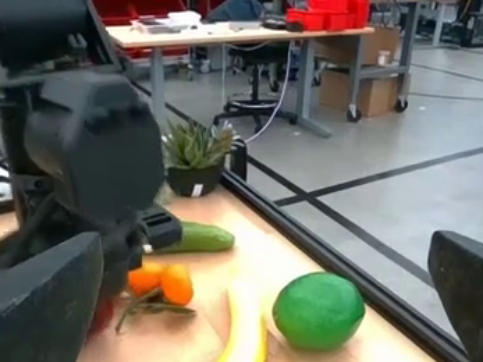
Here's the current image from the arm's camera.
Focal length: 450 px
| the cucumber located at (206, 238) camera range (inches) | 21.6 |
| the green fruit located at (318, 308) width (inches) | 3.2 |
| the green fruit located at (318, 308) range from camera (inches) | 15.4 |
